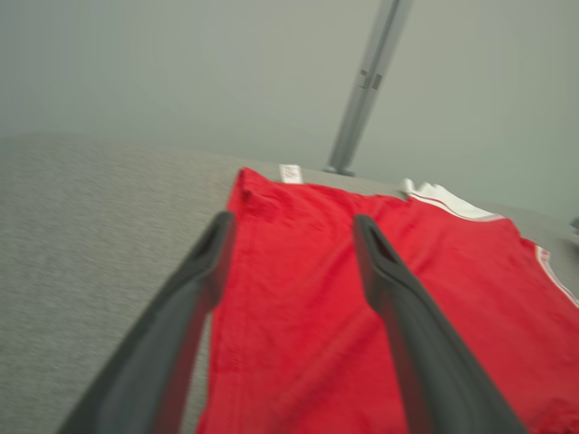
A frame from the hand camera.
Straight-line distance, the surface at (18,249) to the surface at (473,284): 40 centimetres.
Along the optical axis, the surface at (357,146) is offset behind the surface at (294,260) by 51 centimetres.
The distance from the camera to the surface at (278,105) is 65 centimetres.
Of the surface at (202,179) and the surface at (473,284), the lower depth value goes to the surface at (473,284).
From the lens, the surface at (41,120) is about 57 centimetres away.
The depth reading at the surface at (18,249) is 21 centimetres.
